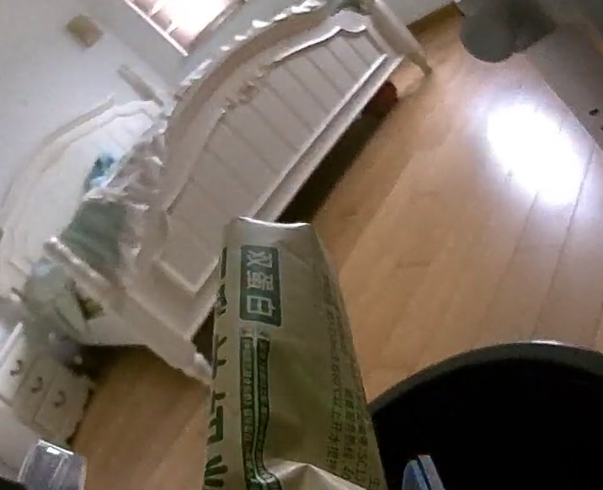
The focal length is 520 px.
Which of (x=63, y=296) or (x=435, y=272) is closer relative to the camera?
(x=435, y=272)

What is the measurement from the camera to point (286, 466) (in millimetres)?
94

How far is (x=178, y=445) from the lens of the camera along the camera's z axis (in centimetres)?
149.3

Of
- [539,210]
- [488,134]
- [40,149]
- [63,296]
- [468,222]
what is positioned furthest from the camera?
[40,149]

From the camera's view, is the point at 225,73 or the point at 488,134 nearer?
the point at 488,134

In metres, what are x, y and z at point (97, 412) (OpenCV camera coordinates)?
(-1.014, 0.787, 2.326)

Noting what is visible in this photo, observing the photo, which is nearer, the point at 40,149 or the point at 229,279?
the point at 229,279

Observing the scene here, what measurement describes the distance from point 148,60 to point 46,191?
4.263 feet

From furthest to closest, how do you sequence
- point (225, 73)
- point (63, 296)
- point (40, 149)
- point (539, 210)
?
point (40, 149)
point (63, 296)
point (225, 73)
point (539, 210)

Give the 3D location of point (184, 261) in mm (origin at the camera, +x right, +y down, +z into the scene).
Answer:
(-368, 45, 1627)

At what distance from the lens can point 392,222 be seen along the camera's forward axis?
1.551 m

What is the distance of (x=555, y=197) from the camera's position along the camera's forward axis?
1086 mm

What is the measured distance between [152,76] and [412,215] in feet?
9.669

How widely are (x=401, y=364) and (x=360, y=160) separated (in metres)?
1.242

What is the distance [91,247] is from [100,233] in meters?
0.048

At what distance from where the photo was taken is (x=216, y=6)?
362.7cm

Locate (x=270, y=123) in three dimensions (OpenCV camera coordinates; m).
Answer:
(-0.113, -0.454, 1.900)

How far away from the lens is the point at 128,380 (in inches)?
89.92

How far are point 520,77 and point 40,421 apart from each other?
2598 mm

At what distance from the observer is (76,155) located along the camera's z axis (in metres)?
3.303

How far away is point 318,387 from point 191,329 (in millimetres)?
1540

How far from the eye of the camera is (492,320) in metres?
0.955

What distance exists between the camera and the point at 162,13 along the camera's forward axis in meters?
3.627
